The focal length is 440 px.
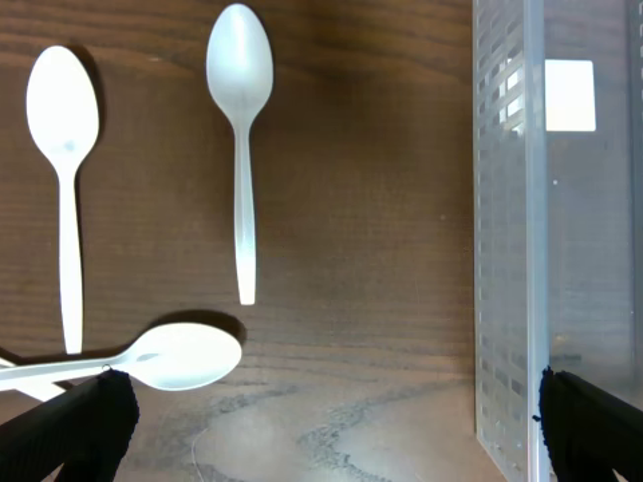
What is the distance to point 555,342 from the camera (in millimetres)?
265

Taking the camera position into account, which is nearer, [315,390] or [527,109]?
[527,109]

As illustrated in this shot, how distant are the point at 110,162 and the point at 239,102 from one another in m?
0.081

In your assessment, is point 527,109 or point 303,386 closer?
point 527,109

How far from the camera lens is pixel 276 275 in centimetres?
25.5

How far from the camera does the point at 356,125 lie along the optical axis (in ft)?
0.856

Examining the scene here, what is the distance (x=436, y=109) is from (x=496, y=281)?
0.364ft

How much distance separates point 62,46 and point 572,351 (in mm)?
355

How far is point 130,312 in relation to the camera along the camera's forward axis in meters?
0.250

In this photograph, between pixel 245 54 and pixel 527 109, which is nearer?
pixel 527 109

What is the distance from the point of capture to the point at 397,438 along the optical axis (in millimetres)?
257

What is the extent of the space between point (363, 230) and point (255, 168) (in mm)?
74

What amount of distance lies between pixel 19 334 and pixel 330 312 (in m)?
0.175

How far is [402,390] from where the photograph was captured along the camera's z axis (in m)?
0.258

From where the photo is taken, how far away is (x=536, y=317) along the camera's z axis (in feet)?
0.588

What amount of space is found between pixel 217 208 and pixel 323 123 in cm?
8.0

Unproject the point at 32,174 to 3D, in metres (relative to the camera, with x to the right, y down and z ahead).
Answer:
(-0.163, -0.037, 0.248)

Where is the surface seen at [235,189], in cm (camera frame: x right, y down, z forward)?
(-5.0, -3.0, 25.5)

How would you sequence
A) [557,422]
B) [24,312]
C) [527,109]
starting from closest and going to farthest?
[557,422], [527,109], [24,312]

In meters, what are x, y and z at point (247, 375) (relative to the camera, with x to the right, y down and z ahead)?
(-0.043, 0.078, 0.253)

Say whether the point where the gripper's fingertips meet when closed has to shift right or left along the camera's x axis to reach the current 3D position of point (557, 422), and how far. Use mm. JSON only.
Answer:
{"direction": "right", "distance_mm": 46}

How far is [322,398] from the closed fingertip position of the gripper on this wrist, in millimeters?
170

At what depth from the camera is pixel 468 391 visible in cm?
26.1

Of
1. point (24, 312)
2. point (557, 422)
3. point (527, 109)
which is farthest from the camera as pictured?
point (24, 312)

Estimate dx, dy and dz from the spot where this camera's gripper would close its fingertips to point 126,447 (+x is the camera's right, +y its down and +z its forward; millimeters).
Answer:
(-44, 12, 1)

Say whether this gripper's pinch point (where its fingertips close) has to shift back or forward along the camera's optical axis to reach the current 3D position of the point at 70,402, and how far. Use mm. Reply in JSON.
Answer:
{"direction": "back", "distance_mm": 18}

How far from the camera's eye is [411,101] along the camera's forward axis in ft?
0.865
